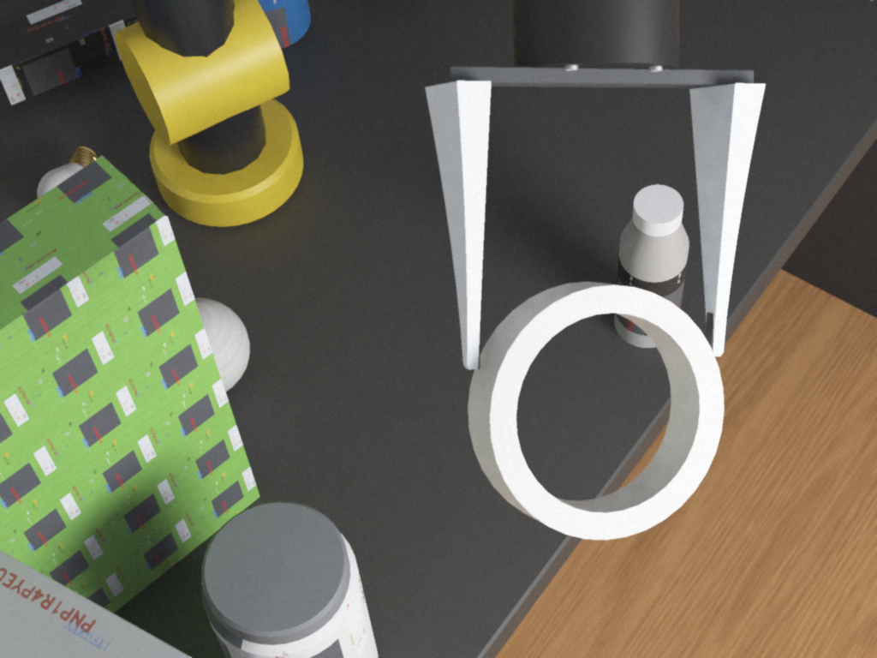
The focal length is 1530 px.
> I'm trying to figure out if the jar near column 285, row 587 or the bottle near column 653, row 254 is closer to the camera. Which?
The jar
> The surface at column 84, row 325 vs the surface at column 468, row 575: is the first one nearer the camera?
Yes
> Which is further off, the surface at column 820, row 219 or the surface at column 108, row 476?
The surface at column 820, row 219
> How distant is the bottle near column 653, row 254 from the jar near column 285, row 587 in centimeters? A rough figure will do. Say it as you would aloud.
Thirty-two centimetres
> how far the surface at column 468, row 575 from the surface at column 179, row 459
Measure in centimeters. A rough figure will do. Say it as you would aloud.
Nineteen centimetres
> Range to the surface at column 524, row 578 in centimeters? A rough figure will do. Say it as you would aloud.
Ninety-four centimetres
> I'm wondering how far the surface at column 653, row 289 is from the surface at column 524, row 578. Measure in centimeters. A rough figure will do. Say it as you would aloud.
Twenty centimetres
> What's the camera's distance to the surface at column 653, row 289 in centimeters? A rough figure will do. Say it as you would aloud.
Ninety-seven centimetres
